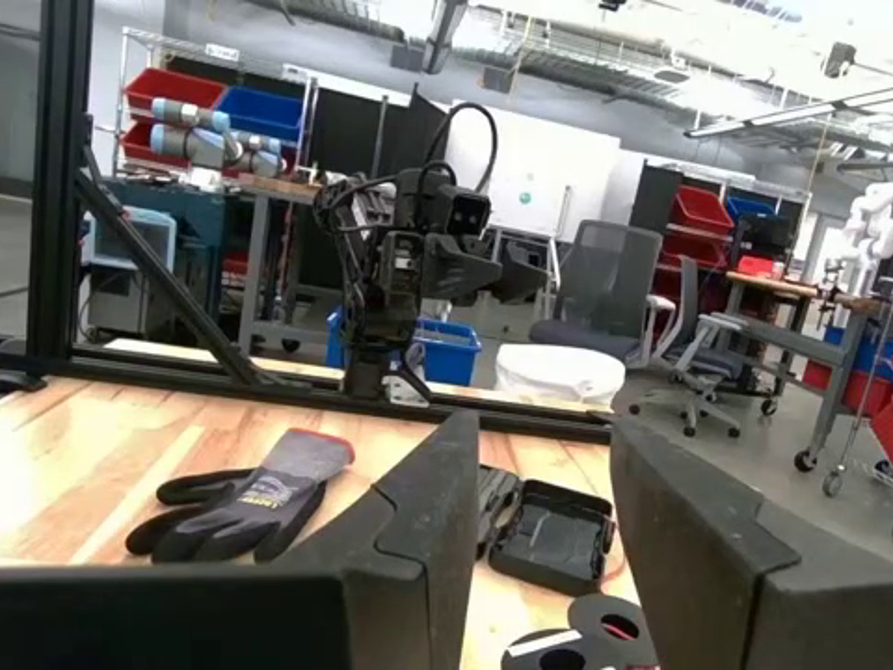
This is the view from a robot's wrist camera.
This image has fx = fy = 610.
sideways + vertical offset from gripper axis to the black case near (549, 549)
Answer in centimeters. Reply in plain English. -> The in-plane displacement from the gripper axis to the black case near (549, 549) amounts to 3.8 centimeters right and 29.5 centimeters down.
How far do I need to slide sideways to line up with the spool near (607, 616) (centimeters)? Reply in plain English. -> Lining my fingers up with the spool near (607, 616) takes a sideways move of 6.4 centimeters right.
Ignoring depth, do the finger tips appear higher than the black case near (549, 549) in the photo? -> Yes.
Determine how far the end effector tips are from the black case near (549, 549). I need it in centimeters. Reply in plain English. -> The distance from the fingertips to the black case near (549, 549) is 43.9 centimeters.
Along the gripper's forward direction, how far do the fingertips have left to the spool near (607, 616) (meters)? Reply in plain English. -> The axial distance from the jaws to the spool near (607, 616) is 0.210 meters.
